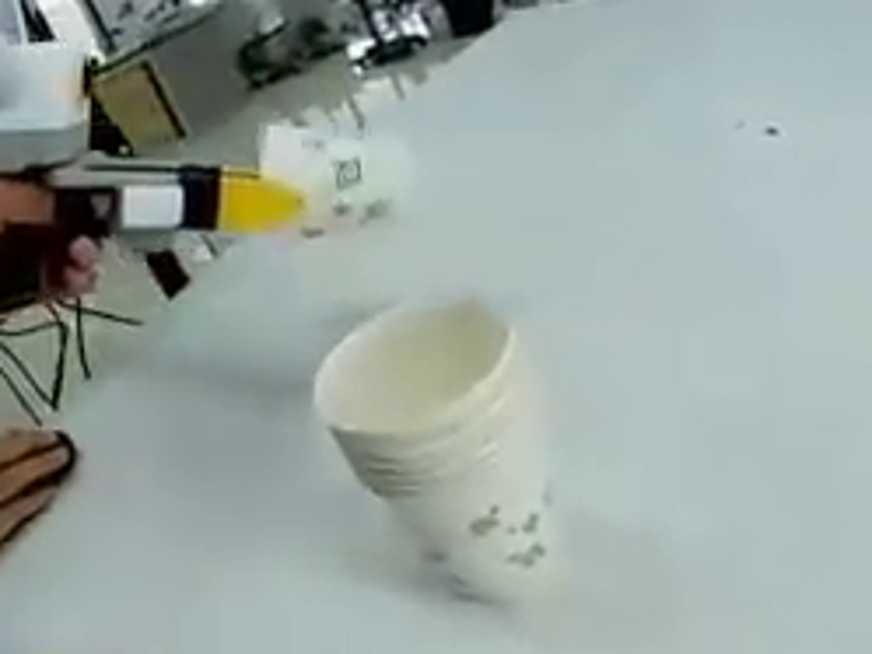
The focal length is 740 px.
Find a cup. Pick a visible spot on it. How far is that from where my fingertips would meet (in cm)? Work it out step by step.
Where the fingertips would meet: pixel (438, 619), depth ≈ 12.8 cm
Cup: pixel (428, 438), depth ≈ 23.2 cm
Ahead = object depth - fingertip depth = 23.2 - 12.8 = 10.4 cm
Right of the fingertips ≈ 0.5 cm
Down from the fingertips ≈ -1.7 cm
Distance = √(ahead² + right² + down²) = √(10.4² + 0.5² + (-1.7)²) = 10.5 cm
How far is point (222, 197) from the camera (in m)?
0.369
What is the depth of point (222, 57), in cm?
490.1
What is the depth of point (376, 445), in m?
0.236
